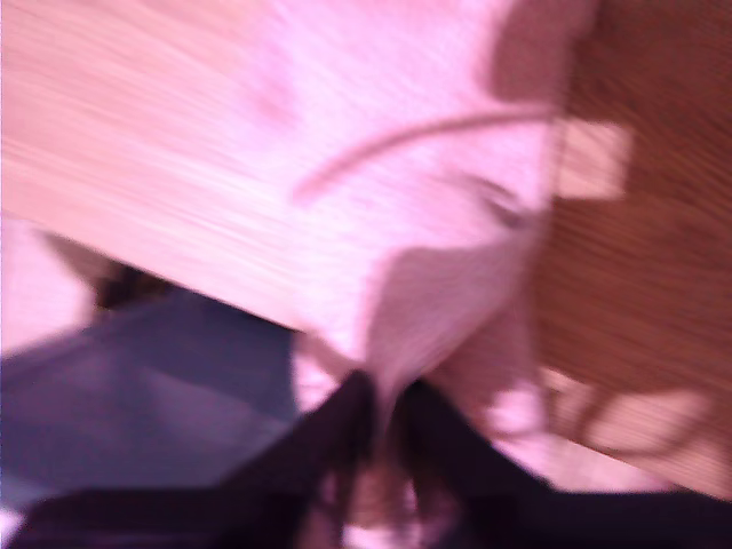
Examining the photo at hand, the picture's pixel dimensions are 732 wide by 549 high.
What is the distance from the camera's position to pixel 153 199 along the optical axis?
204 mm

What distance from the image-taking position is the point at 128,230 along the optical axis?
208 mm

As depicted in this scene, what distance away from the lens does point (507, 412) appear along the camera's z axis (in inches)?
7.79

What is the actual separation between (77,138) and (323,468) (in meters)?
0.180

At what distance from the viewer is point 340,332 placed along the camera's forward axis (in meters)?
0.197

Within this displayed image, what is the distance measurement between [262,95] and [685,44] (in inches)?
5.61

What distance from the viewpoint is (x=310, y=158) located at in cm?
19.0

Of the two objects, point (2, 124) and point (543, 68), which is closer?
point (543, 68)

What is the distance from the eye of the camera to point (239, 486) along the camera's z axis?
3.07 inches

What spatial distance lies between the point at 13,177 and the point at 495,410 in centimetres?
21.3

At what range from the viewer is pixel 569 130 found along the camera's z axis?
17.8 cm

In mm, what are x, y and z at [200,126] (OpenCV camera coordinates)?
(-65, -57, 195)

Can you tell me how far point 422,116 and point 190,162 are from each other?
0.295 ft

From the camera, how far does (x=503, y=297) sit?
182 mm

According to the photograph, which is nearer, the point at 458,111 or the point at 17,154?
the point at 458,111

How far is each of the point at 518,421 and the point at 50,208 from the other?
20.4cm

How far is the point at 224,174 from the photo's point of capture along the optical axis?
0.649 ft

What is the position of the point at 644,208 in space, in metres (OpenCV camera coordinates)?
(0.094, -0.024, 0.181)

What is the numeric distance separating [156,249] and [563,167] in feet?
0.519

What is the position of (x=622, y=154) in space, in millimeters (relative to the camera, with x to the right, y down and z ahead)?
(85, -42, 177)

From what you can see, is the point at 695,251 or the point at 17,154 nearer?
the point at 695,251
